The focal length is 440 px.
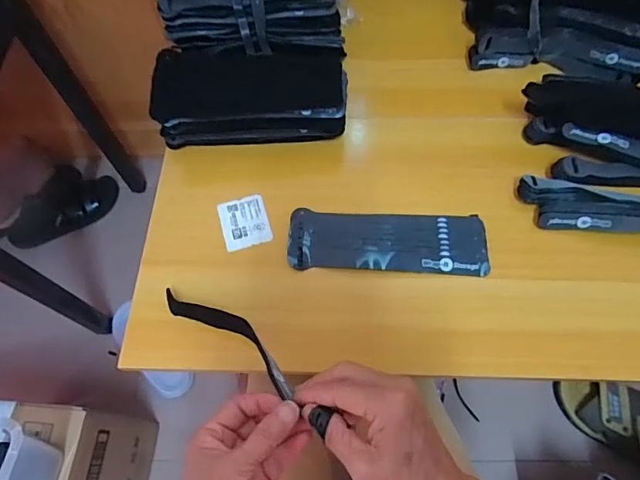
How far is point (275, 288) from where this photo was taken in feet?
1.419

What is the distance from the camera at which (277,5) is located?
51.3 cm

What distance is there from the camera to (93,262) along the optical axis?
40.39 inches

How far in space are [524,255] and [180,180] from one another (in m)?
0.385

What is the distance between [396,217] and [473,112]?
18.2cm

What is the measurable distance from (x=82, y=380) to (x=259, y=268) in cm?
72.7

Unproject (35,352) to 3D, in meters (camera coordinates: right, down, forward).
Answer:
(-0.614, 0.243, 0.959)

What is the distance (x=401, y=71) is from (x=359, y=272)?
291 millimetres

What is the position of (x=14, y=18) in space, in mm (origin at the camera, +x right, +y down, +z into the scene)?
(-449, -326, 652)

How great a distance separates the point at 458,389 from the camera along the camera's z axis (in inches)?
33.96

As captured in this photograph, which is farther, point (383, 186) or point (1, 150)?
point (1, 150)

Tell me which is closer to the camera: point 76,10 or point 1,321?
point 76,10

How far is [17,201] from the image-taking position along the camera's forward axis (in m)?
1.033

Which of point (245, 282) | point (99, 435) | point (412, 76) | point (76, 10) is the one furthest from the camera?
point (76, 10)

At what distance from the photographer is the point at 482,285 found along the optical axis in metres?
0.448

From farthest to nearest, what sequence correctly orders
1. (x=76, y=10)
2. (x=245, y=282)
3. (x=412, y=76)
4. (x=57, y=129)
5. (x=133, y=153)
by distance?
(x=57, y=129)
(x=133, y=153)
(x=76, y=10)
(x=412, y=76)
(x=245, y=282)

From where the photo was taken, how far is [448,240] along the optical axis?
1.483ft

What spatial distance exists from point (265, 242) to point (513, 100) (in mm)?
346

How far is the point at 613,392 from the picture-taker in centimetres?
80.7

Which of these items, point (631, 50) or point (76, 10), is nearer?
point (631, 50)

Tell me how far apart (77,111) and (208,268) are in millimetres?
585

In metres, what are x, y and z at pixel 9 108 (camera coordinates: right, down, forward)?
(-0.697, -0.296, 0.996)

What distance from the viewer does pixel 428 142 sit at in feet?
1.755
